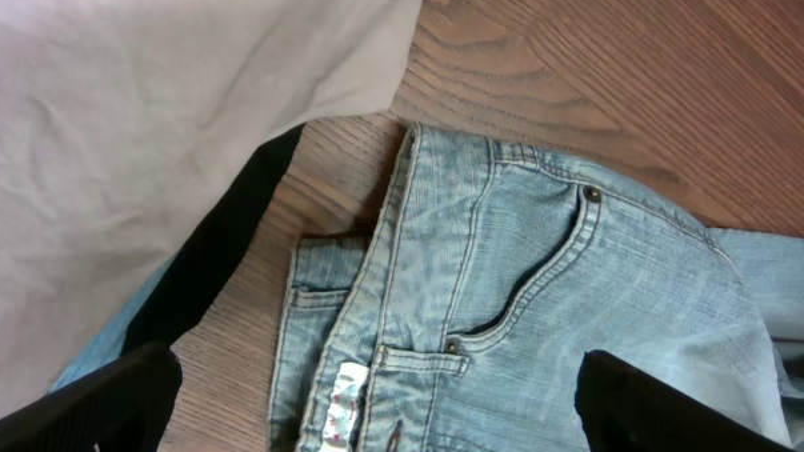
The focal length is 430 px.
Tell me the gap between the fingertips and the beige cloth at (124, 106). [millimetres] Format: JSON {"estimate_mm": 149}
